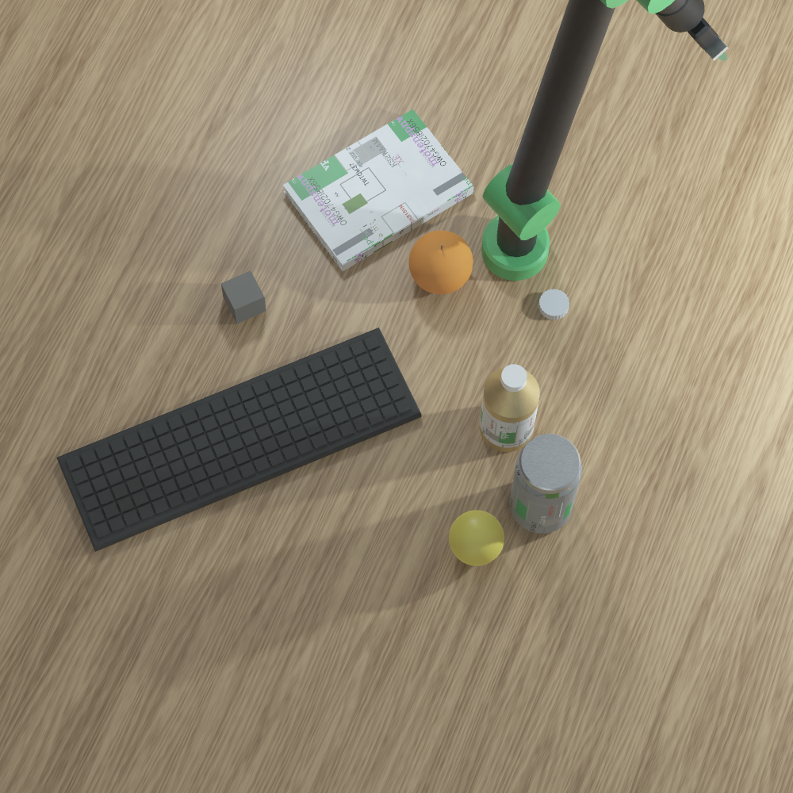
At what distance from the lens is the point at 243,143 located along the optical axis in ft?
8.744

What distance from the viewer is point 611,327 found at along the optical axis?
8.411 feet

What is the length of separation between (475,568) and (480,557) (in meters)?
0.048

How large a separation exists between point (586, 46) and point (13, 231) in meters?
0.837

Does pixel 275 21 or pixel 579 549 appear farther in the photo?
pixel 275 21

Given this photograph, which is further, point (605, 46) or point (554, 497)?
point (605, 46)

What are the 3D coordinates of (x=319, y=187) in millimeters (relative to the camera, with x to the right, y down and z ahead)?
(-100, -272, 2619)

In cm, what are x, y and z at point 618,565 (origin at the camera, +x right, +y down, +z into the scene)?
(26.8, 20.4, 243.9)

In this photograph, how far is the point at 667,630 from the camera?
7.897 feet

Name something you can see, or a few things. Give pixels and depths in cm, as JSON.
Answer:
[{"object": "ball", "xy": [476, 538], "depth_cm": 238.2}, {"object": "jar", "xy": [545, 483], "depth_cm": 232.1}]

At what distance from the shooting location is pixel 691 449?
2.499 meters

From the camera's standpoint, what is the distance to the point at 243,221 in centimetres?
261.9

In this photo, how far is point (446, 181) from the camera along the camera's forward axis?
8.607 feet

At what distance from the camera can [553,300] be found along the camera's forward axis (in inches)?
100.97

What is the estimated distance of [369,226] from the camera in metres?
2.597

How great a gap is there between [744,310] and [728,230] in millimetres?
116

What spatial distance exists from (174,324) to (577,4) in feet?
2.334

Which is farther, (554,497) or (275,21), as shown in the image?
(275,21)
